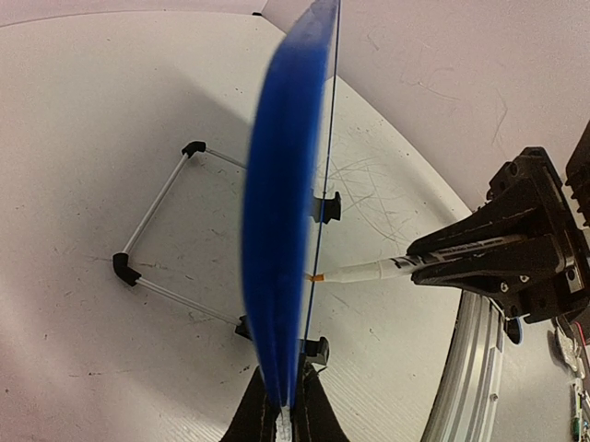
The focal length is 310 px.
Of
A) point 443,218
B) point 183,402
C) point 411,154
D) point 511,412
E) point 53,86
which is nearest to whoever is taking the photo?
point 183,402

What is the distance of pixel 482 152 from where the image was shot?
588 mm

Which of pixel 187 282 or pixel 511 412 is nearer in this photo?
pixel 187 282

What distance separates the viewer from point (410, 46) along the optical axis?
59.7cm

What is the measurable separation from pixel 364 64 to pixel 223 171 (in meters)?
0.537

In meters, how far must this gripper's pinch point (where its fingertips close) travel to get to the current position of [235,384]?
0.126

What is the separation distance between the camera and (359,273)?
0.507 ft

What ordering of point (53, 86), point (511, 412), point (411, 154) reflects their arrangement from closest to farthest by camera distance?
point (53, 86)
point (511, 412)
point (411, 154)

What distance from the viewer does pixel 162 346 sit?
7.33 inches

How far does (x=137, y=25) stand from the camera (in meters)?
0.398

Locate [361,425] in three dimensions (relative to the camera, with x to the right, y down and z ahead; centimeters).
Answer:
(6.3, 17.7, 21.7)

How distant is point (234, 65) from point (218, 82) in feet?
0.251

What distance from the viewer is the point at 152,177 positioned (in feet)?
0.854

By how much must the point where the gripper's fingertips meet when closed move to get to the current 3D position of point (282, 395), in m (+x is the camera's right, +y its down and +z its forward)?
(-0.001, -0.009, -0.027)

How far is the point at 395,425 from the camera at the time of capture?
0.231 metres

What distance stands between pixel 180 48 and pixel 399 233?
42.0 cm

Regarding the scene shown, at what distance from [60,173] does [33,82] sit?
0.466ft

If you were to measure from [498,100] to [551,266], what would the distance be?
1.912 ft

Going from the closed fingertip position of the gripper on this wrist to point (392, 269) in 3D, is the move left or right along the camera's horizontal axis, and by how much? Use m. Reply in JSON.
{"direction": "right", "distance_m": 0.053}

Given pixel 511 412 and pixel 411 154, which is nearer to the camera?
pixel 511 412

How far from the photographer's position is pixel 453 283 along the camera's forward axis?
15.8cm

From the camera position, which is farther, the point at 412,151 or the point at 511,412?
the point at 412,151

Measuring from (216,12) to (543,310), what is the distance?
2.388ft

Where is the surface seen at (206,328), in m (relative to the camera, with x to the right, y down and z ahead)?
(-0.058, 0.081, 0.210)

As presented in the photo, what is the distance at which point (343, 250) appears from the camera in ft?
1.085

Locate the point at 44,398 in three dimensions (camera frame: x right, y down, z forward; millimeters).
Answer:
(-144, 108, 125)

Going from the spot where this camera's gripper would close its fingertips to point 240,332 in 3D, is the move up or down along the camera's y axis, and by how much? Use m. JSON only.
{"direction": "down", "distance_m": 0.035}
